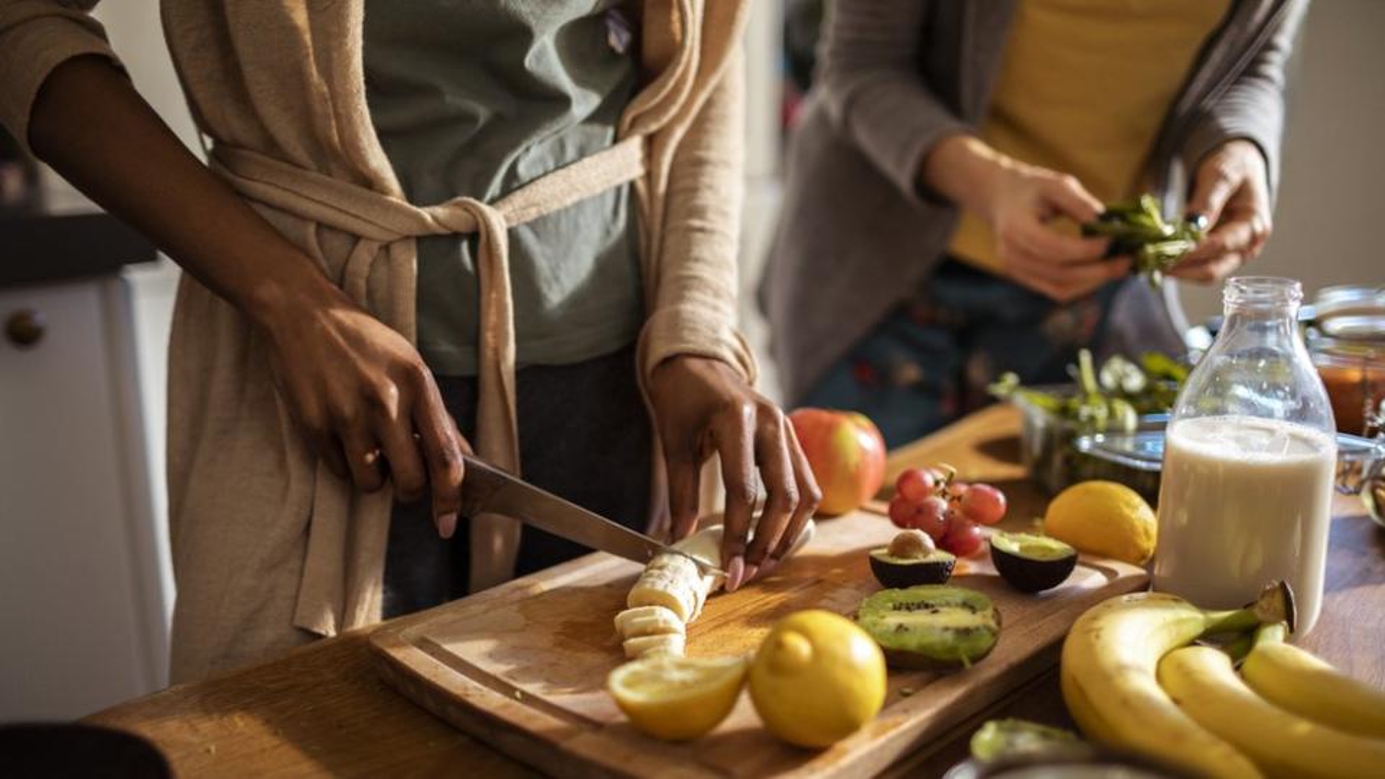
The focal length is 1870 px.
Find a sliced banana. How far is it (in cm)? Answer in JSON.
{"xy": [675, 593], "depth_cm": 121.0}
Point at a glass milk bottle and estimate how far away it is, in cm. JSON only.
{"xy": [1250, 462], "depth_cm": 121.9}
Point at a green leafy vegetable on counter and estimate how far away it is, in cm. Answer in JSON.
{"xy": [1105, 391], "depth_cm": 165.6}
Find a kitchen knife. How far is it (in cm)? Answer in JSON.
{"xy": [557, 515], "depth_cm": 127.4}
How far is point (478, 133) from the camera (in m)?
1.333
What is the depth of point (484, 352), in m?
1.341
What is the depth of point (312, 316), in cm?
122.8
